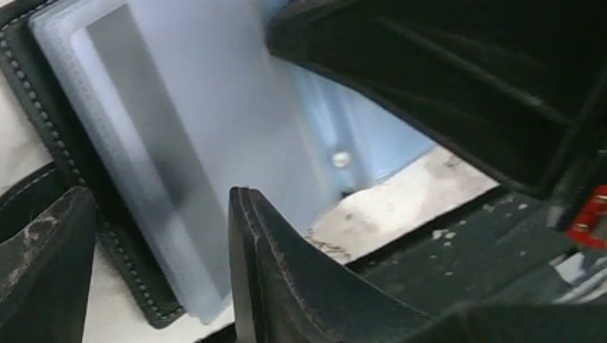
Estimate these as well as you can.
What depth does the camera see pixel (219, 222) at? I need it in centimetres.
Answer:
17.6
In this image, which is closer: pixel (43, 309) or pixel (413, 79)?
Answer:
pixel (43, 309)
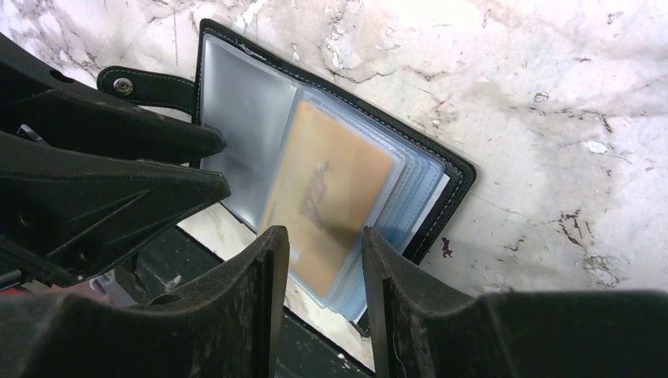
What depth does the camera see pixel (94, 170) at? I need it in centimetres.
Answer:
13.6
In this image, which is closer: pixel (146, 84) or pixel (42, 172)?
Answer:
pixel (42, 172)
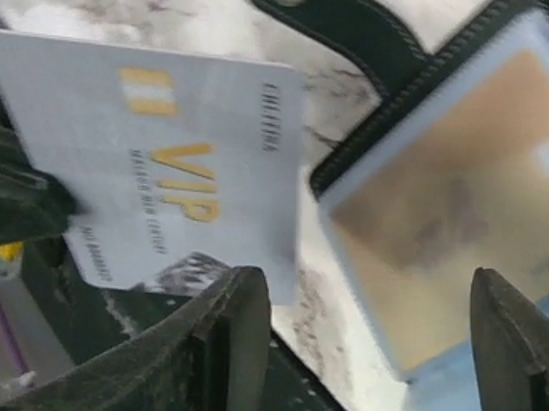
What depth does the camera see pixel (351, 63) at? I need it in centimetres.
Answer:
20.9
In this image, which is closer: pixel (328, 133) or pixel (416, 261)?
Answer:
pixel (416, 261)
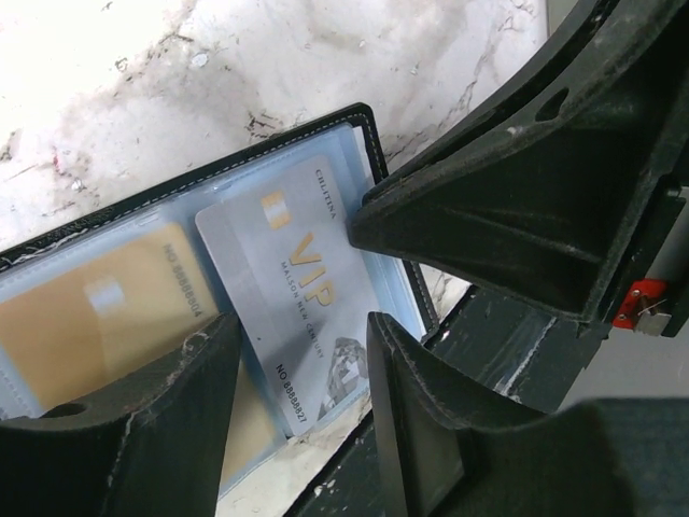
What depth does the camera see pixel (631, 372) at? I need it in centimetres.
Answer:
36.9
In this image, which is closer: pixel (396, 139) or pixel (279, 288)?
Answer:
pixel (279, 288)
